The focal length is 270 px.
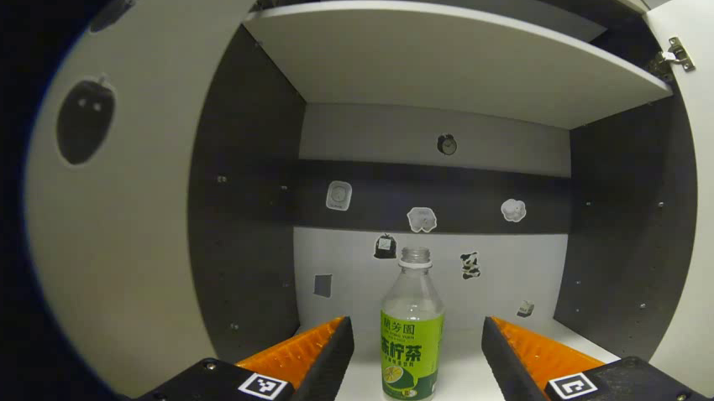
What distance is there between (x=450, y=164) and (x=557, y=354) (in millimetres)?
359

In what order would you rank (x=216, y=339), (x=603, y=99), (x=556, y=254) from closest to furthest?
1. (x=216, y=339)
2. (x=603, y=99)
3. (x=556, y=254)

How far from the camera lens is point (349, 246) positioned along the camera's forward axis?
1.335ft

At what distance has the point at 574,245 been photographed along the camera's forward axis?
0.350 m

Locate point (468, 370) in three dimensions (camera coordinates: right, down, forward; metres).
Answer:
(0.140, 0.276, 0.284)

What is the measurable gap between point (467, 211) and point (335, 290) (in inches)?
10.02

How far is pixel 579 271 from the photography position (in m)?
0.328

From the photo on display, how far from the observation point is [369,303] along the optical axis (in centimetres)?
40.5

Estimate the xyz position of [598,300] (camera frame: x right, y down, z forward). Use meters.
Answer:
(0.361, 0.183, 0.261)

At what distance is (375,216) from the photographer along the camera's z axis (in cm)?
40.3

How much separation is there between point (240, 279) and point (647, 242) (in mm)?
485

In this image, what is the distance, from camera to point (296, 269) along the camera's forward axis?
0.416 metres

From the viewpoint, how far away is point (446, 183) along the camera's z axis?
392 mm

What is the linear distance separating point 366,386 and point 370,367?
5.1 centimetres

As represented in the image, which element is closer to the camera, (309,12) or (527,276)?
(309,12)

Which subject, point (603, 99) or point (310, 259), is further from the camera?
point (310, 259)

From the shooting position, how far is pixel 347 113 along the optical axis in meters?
0.412

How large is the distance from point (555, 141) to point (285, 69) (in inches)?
18.10

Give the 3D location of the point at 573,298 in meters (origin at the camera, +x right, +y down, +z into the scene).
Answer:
(0.369, 0.202, 0.329)

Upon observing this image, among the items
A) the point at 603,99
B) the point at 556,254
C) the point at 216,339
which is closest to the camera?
the point at 216,339

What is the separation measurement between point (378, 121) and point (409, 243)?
8.77 inches

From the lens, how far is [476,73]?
0.264m
